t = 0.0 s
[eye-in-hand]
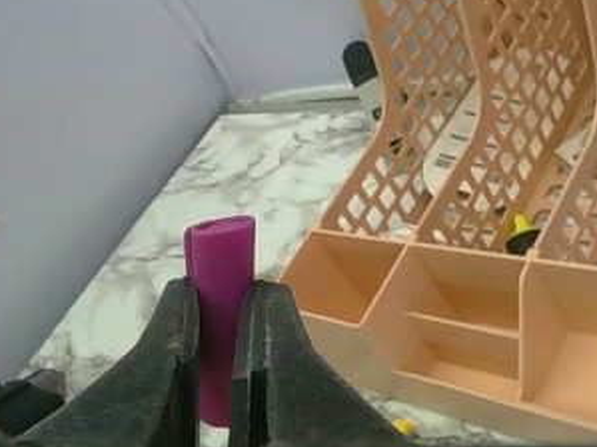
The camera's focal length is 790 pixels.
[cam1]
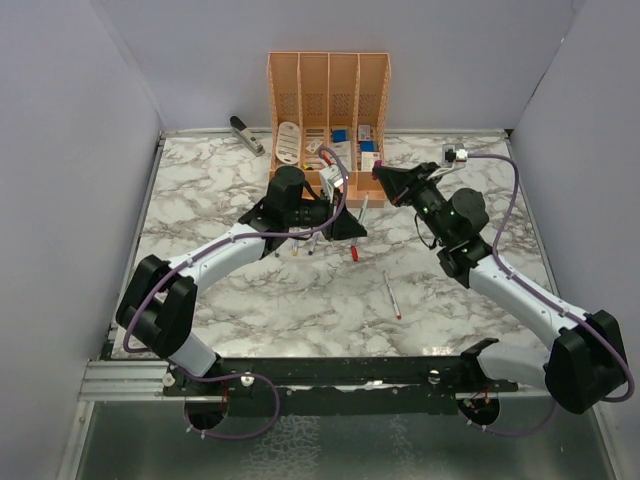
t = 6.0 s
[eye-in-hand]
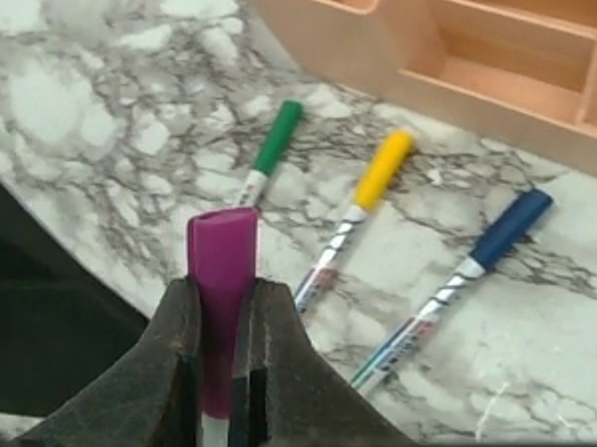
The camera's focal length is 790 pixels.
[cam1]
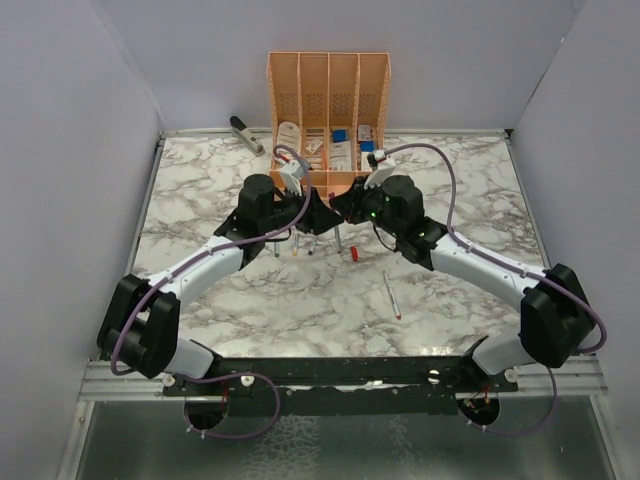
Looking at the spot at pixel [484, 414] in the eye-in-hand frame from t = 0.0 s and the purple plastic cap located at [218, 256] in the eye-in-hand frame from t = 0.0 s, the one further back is the spot at pixel [484, 414] in the eye-in-hand frame from t = 0.0 s.
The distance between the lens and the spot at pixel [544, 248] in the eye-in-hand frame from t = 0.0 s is forty-two centimetres.
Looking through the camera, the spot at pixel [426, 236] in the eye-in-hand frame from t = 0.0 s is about forty-eight centimetres away.
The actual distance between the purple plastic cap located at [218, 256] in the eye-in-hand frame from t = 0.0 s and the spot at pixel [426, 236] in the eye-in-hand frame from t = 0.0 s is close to thirty-six centimetres.
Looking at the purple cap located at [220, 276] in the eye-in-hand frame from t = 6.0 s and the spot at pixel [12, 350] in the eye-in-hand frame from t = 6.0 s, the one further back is the spot at pixel [12, 350] in the eye-in-hand frame from t = 6.0 s.
